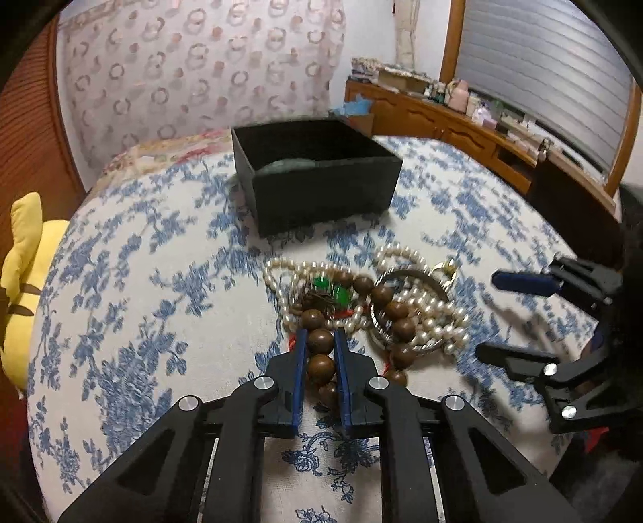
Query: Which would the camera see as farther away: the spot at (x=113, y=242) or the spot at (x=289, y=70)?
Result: the spot at (x=289, y=70)
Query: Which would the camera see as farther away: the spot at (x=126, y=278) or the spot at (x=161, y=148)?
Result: the spot at (x=161, y=148)
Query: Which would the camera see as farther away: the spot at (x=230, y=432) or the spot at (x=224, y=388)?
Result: the spot at (x=224, y=388)
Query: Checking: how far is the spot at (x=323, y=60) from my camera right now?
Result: 1.511 metres
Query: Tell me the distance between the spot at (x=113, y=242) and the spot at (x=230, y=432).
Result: 0.232 metres
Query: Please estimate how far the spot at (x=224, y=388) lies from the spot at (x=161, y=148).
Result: 1.353 metres
